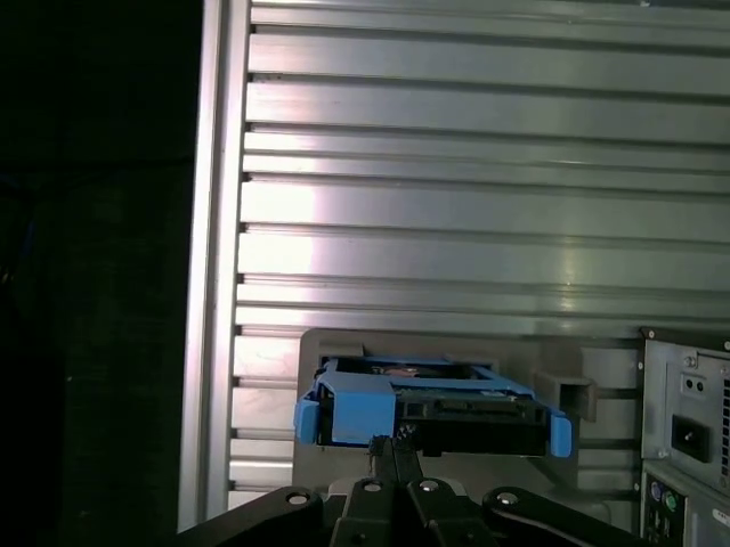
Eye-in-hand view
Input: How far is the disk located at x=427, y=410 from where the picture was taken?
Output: 20cm.
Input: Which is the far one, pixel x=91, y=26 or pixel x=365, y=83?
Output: Pixel x=91, y=26.
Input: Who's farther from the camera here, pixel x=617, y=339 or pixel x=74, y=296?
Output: Pixel x=74, y=296.
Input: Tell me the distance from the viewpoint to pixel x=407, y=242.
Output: 35cm.
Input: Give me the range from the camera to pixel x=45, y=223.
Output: 115cm.
